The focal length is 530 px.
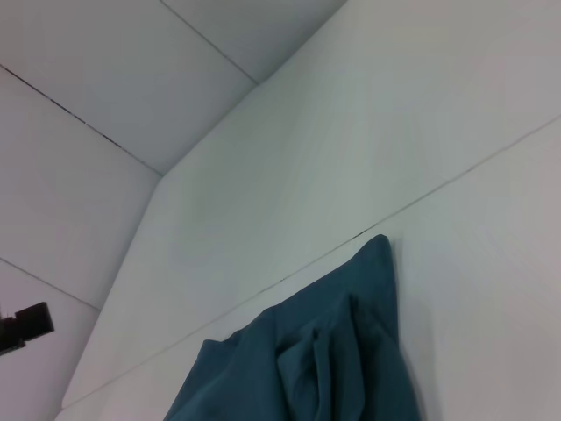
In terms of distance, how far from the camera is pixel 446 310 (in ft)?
1.161

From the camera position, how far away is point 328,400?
34.9cm

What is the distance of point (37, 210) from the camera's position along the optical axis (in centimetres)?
106.7

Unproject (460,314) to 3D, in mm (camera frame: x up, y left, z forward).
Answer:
(-66, -112, 343)

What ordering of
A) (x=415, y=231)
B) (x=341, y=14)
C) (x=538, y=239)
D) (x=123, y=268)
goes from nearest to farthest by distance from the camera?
(x=538, y=239) < (x=415, y=231) < (x=341, y=14) < (x=123, y=268)

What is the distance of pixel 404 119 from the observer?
0.542 metres

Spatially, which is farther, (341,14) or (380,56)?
(341,14)

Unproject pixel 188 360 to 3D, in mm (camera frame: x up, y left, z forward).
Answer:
(-172, 112, 616)

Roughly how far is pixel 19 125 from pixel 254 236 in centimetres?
71.8

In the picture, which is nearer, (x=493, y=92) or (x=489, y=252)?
(x=489, y=252)

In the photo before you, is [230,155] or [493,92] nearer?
[493,92]

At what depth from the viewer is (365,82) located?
670mm

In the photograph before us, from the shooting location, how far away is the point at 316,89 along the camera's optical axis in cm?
80.0

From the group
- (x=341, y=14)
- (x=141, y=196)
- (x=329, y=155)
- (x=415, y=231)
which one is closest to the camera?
(x=415, y=231)

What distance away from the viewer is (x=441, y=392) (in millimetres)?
321

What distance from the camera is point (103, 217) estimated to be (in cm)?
116.0

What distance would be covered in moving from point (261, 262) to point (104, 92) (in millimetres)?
724

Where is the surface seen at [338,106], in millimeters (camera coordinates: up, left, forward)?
(138, -70, 697)

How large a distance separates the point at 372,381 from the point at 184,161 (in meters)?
0.941

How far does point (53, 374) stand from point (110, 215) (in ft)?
1.181

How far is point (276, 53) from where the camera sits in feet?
3.363

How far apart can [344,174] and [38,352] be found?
68.9 cm

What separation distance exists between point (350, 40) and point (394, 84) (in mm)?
234
